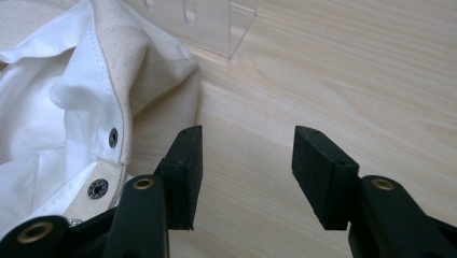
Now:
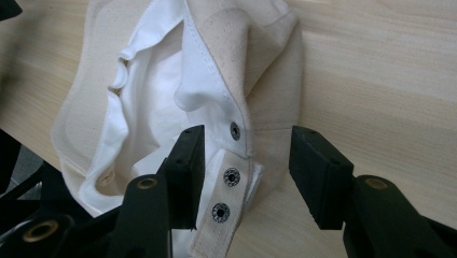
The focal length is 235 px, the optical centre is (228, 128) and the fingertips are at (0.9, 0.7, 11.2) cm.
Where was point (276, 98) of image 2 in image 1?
[167, 126]
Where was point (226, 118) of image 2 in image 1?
[107, 123]
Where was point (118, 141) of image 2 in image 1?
out of view
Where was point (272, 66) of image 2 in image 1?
[168, 97]
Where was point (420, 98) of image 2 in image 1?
[284, 148]
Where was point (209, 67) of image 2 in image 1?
[99, 66]
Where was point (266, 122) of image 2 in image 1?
[154, 147]
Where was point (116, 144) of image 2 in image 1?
out of view
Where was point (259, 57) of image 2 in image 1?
[154, 78]
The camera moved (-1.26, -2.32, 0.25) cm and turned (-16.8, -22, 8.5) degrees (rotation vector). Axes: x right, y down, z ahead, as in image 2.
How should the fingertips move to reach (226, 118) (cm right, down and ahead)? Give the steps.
Match in image 1: (107, 123)
Lens distortion: small
Without the rotation = (107, 123) rotated by (16.8, 22, -8.5) degrees = (200, 66)
Shift in y = 66 - 118 = -52 px
Pixels from centre = 66 - 128 = -62 px
Depth = (focal length * move down - pixels from centre * move ahead) / shift = (235 * (-2.32) - (-62) * 0.25) / (-52) = (-545.2 - (-15.5)) / (-52) = -529.7 / (-52) = 10.2 cm
Right of the camera = (x - centre x) * depth / focal length = (226 - 228) * 10.2 / 235 = -0.1 cm
Down from the camera = (y - centre y) * depth / focal length = (118 - 128) * 10.2 / 235 = -0.4 cm
Offset = (right, down, depth) - fingertips = (-0.1, -0.4, 10.2) - (0.9, 0.7, 11.2) = (-1.0, -1.1, -1.0) cm
Would closing now pinch that exact spot? maybe
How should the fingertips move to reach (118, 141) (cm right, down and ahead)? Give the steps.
Match in image 1: out of view, so can't triangulate
Depth ≈ 20.5 cm
Right of the camera = (x - centre x) * depth / focal length = (118 - 228) * 20.5 / 235 = -9.6 cm
Down from the camera = (y - centre y) * depth / focal length = (141 - 128) * 20.5 / 235 = 1.1 cm
Offset = (right, down, depth) - fingertips = (-9.6, 1.1, 20.5) - (0.9, 0.7, 11.2) = (-10.5, 0.4, 9.3) cm
Would closing now pinch that exact spot? no
